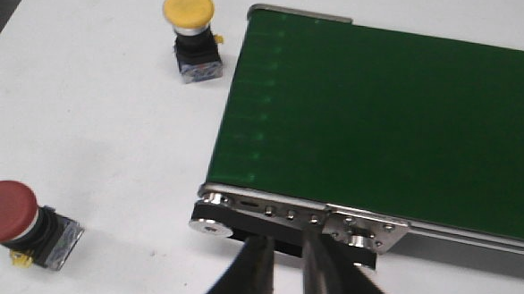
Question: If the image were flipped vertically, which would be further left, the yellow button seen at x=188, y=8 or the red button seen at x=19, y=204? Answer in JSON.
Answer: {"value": "the red button"}

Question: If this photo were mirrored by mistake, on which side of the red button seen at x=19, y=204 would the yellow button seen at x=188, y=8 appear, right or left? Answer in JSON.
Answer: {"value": "left"}

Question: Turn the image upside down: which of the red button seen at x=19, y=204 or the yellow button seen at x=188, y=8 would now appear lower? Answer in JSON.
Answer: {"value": "the yellow button"}

